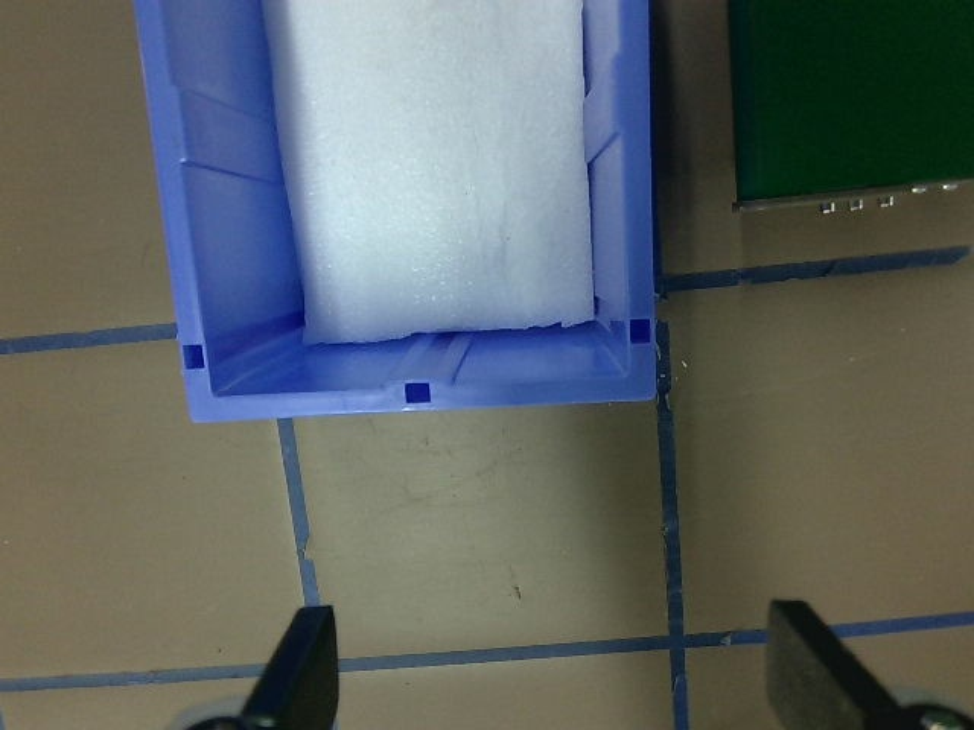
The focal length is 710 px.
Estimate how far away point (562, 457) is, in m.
0.449
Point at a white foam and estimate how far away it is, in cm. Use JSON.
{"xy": [431, 113], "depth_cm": 38.0}
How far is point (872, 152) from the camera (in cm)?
33.9
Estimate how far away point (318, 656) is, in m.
0.132
